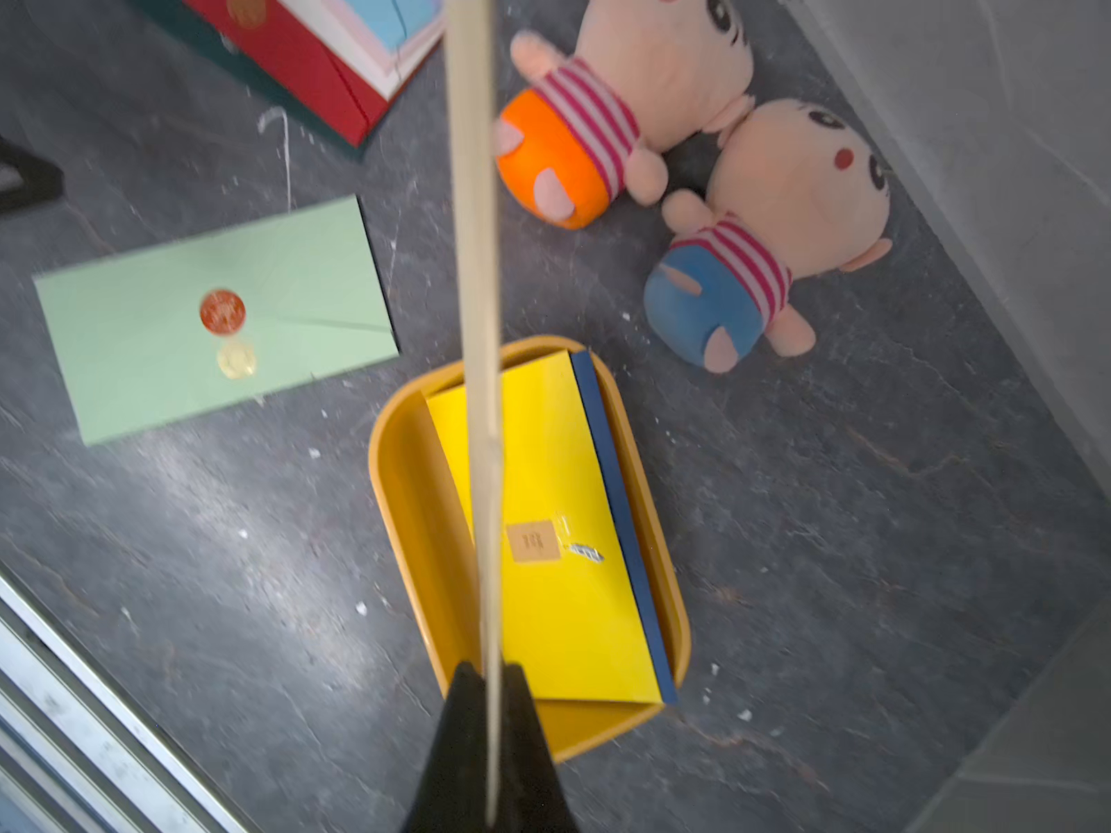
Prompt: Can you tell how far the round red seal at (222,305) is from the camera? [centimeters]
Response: 32.8 centimeters

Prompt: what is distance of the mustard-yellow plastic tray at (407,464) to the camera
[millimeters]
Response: 330 millimeters

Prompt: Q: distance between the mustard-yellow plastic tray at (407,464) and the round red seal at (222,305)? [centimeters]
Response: 16.6 centimeters

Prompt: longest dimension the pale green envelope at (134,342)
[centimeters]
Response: 21.9 centimeters

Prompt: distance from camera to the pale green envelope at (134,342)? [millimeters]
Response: 321 millimeters

